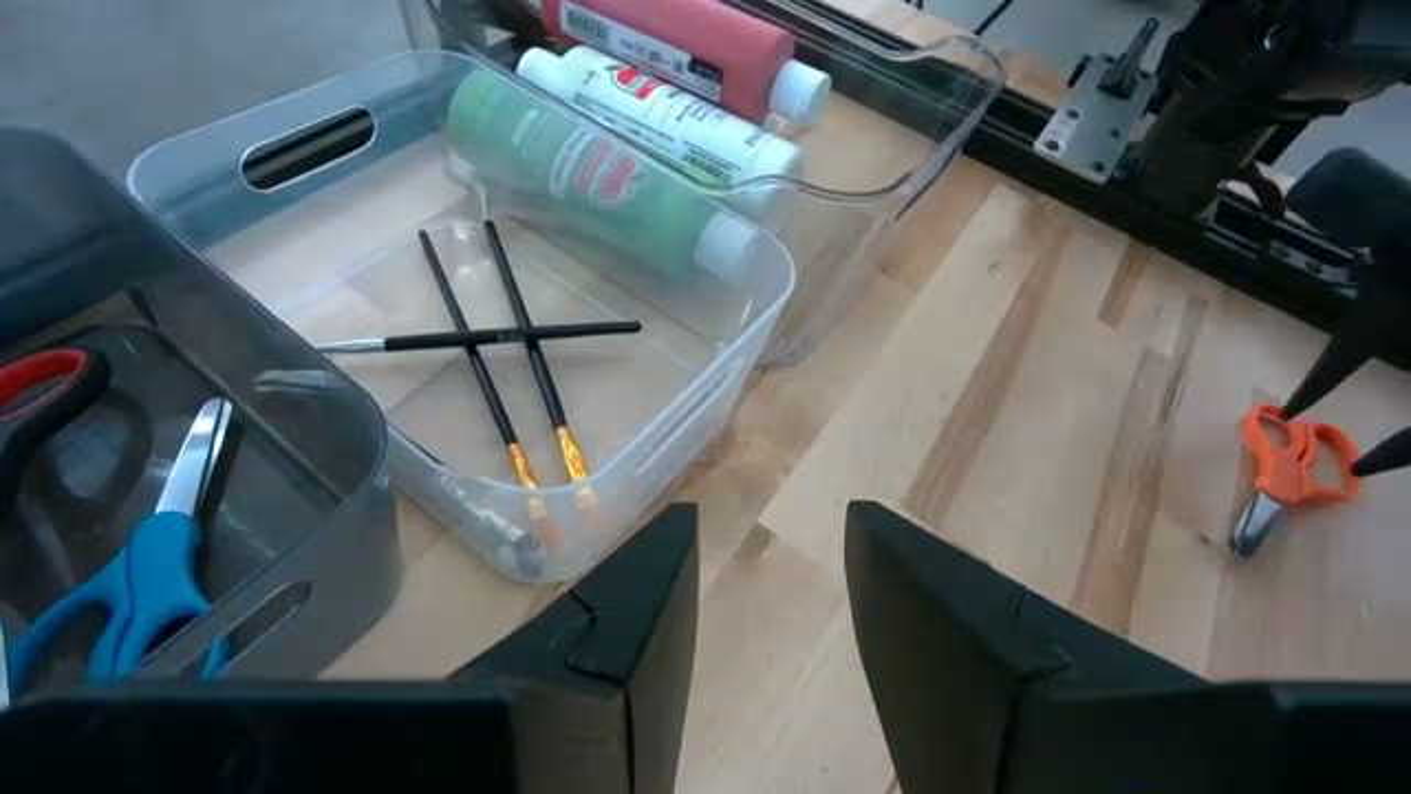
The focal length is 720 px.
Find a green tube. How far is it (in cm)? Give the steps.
Pixel: (532, 151)
Endpoints: (451, 105), (740, 266)
Size in the image = sqrt((740 - 451)^2 + (266 - 105)^2) = 331 px
Actual size: about 15.9 cm
Depth = focal length * actual size / size in the image = 720 * 15.9 / 331 = 34.6 cm
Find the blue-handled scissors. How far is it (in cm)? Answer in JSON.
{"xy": [144, 587], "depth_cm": 21.0}
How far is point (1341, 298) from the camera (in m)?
0.413
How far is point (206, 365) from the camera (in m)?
0.279
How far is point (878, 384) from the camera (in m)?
0.340
